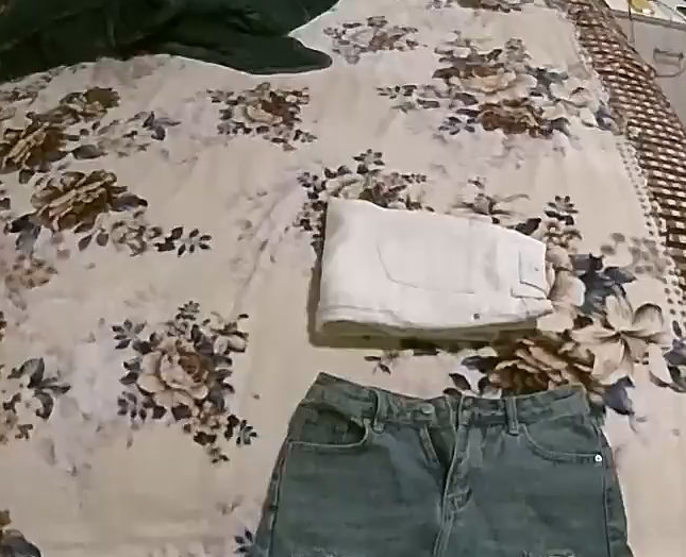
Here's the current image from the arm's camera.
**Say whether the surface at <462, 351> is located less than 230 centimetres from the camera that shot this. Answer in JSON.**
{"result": true}

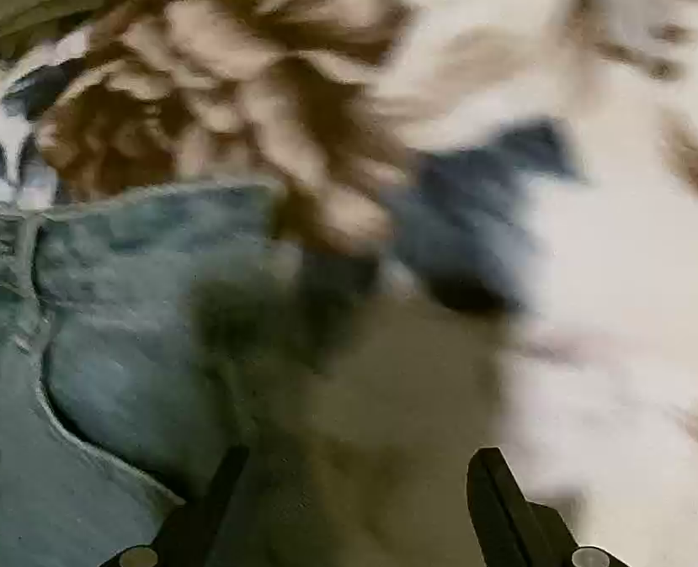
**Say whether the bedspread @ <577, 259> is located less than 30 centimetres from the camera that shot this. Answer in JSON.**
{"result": true}

